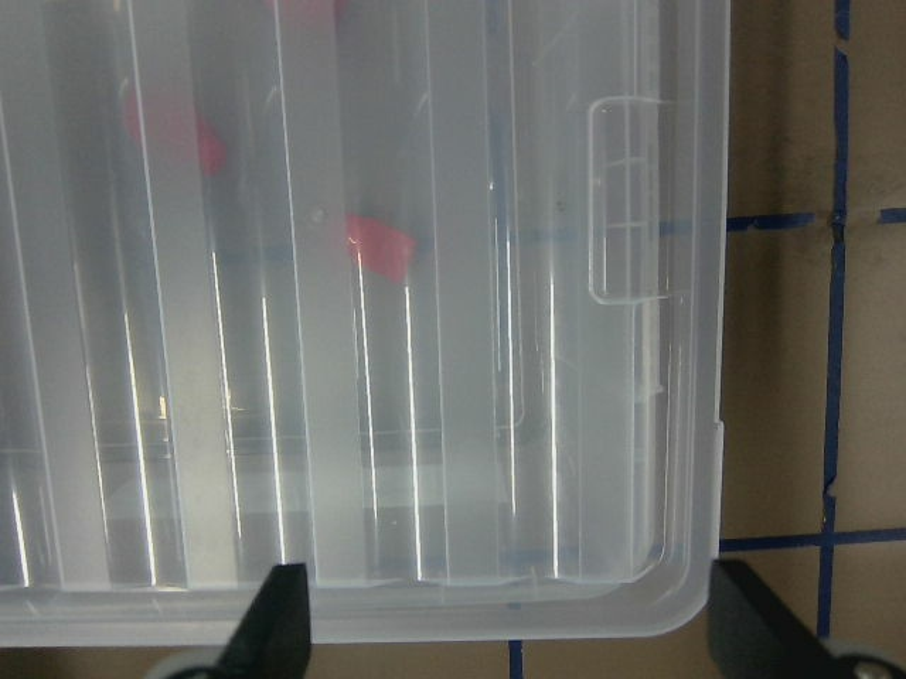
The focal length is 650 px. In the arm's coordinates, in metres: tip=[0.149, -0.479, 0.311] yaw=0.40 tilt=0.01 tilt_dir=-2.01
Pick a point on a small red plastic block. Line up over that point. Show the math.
Small red plastic block: pixel (385, 248)
Going straight down, the gripper lands at: (478, 377)
Error right in the picture ≈ -0.054 m
Error up in the picture ≈ 0.089 m
Picture right, in the arm's axes = (cos(yaw), sin(yaw)) = (cos(0.40), sin(0.40)) = (0.921, 0.389)
Picture up, in the arm's axes = (-sin(yaw), cos(yaw)) = (-0.389, 0.921)
Move = error right × picture right + error up × picture up = -0.054 × (0.921, 0.389) + 0.089 × (-0.389, 0.921) = (-0.084, 0.061) m
Target = tip + move = (0.149, -0.479) + (-0.084, 0.061) = (0.065, -0.418) m
Distance to move = √((-0.084)² + 0.061²) = 0.104 m
Lined up before the move (within 0.02 m)? 0.104 ≥ 0.02, so no
